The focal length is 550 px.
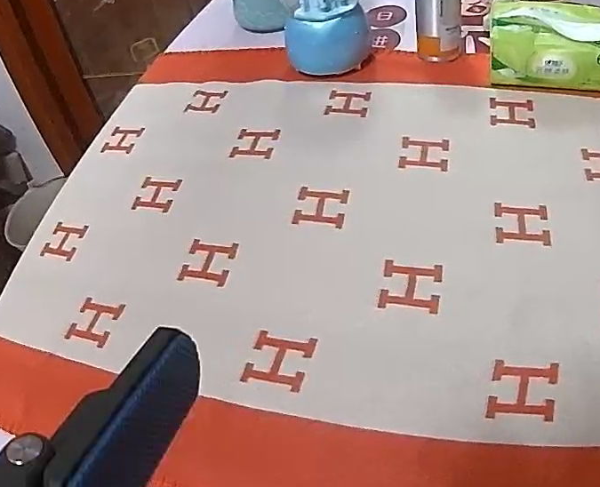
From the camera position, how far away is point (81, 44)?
1256 millimetres

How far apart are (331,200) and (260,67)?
9.99 inches

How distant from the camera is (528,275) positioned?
0.40m

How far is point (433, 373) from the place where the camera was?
0.37m

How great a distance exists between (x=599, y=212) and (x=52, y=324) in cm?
49.7

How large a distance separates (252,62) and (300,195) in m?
0.26

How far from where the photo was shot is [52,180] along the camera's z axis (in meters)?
1.58

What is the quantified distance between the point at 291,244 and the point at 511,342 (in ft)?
0.65

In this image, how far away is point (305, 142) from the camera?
547 millimetres

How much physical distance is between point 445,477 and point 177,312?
247 mm

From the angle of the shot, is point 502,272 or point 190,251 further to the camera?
point 190,251

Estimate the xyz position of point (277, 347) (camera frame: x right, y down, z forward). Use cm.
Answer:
(-1.8, 7.8, 40.9)

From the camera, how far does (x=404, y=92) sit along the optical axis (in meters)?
0.57

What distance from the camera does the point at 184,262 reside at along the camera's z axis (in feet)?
1.58

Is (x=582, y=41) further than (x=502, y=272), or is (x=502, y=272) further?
(x=582, y=41)

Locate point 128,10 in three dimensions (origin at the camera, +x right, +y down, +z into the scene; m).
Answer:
(-0.419, -0.515, 1.145)

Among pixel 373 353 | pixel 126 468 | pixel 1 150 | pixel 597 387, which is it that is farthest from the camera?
pixel 1 150

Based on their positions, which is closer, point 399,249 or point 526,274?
point 526,274

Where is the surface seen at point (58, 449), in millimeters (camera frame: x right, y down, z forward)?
(-42, 35, 82)

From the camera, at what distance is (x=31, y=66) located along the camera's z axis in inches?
49.17

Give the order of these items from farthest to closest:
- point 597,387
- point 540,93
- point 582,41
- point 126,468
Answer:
point 540,93, point 582,41, point 597,387, point 126,468

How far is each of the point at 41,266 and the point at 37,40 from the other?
97.7cm

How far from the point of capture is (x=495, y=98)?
0.54 meters
